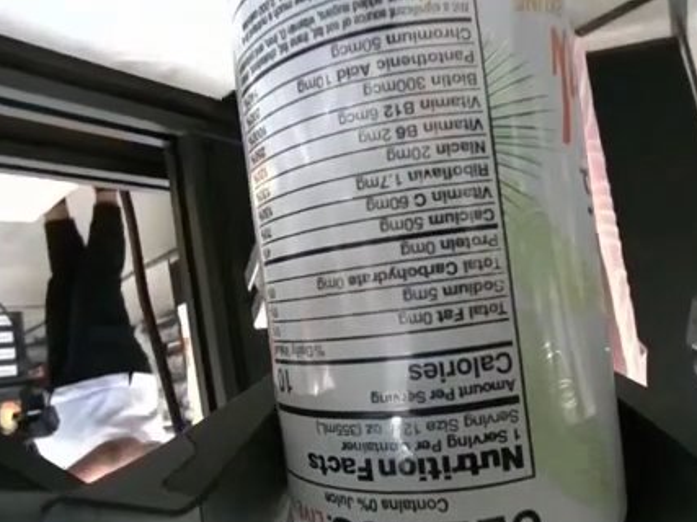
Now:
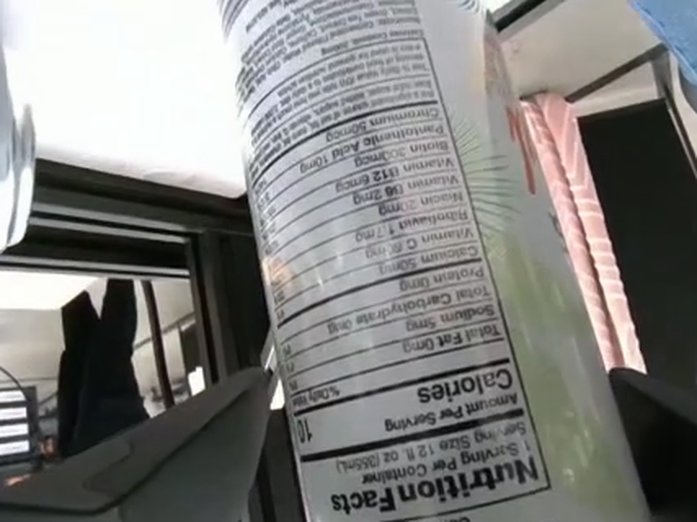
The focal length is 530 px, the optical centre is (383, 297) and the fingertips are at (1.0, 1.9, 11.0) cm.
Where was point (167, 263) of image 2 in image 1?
[145, 172]
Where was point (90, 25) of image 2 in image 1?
out of view
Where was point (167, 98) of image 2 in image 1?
out of view
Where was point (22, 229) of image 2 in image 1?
out of view
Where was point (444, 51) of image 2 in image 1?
out of view
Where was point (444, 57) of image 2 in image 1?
out of view
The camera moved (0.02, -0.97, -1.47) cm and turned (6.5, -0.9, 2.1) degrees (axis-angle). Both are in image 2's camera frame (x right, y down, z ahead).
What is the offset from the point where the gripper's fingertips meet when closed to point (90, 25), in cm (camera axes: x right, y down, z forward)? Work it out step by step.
Same point in image 1: out of view, so can't triangulate
Depth by eye ≈ 14.7 cm
Right of the camera ≈ -8.2 cm
Down from the camera ≈ -7.7 cm
From the fingertips = (right, down, depth) − fingertips = (-8.2, -7.7, 14.7) − (1.0, 1.9, 11.0) = (-9.2, -9.6, 3.7) cm
Is that point where the fingertips would close? no
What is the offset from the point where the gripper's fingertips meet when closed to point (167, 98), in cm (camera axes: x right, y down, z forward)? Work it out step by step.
Same point in image 1: out of view, so can't triangulate
Depth by eye ≈ 18.6 cm
Right of the camera ≈ -7.7 cm
Down from the camera ≈ -7.1 cm
From the fingertips = (right, down, depth) − fingertips = (-7.7, -7.1, 18.6) − (1.0, 1.9, 11.0) = (-8.7, -9.0, 7.6) cm
Is that point where the fingertips would close? no
